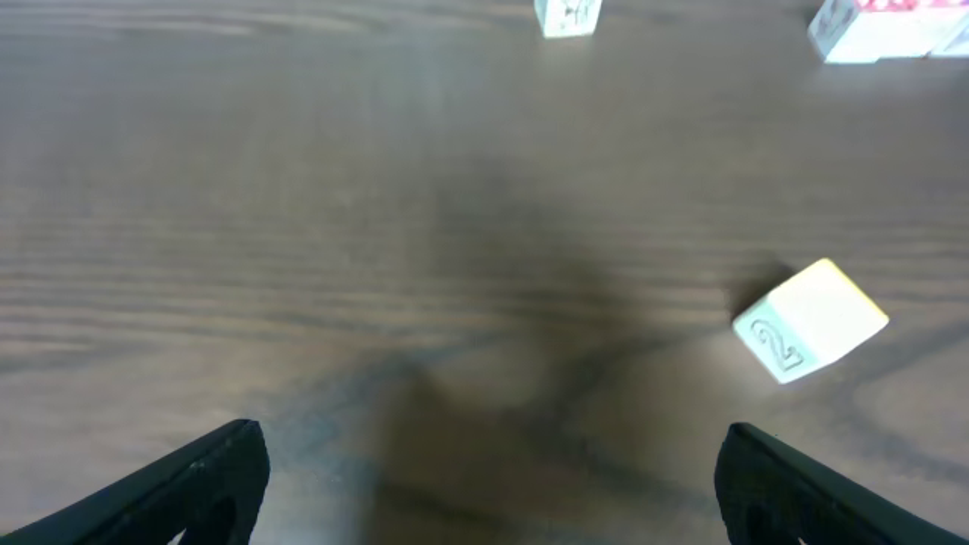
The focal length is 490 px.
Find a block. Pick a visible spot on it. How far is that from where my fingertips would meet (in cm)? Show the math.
Where the fingertips would meet: pixel (483, 447), depth ≈ 9.5 cm
Block: pixel (815, 317), depth ≈ 17.0 cm
Ahead = object depth - fingertip depth = 17.0 - 9.5 = 7.5 cm
Right of the fingertips ≈ 11.5 cm
Down from the fingertips ≈ -1.9 cm
Total distance = √(ahead² + right² + down²) = √(7.5² + 11.5² + (-1.9)²) = 13.9 cm
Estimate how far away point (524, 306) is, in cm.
20.2
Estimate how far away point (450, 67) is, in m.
0.26
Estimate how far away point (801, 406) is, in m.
0.19
